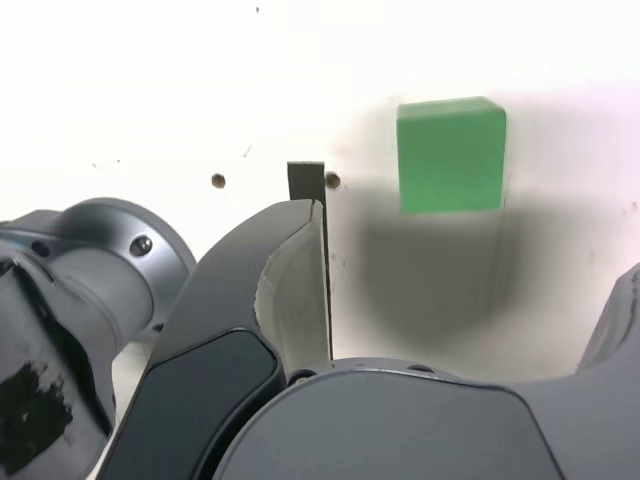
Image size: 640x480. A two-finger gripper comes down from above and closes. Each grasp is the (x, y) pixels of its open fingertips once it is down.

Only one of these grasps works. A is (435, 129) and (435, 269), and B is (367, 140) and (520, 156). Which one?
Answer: B

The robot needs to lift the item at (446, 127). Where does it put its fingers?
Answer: [[373, 152], [515, 141]]

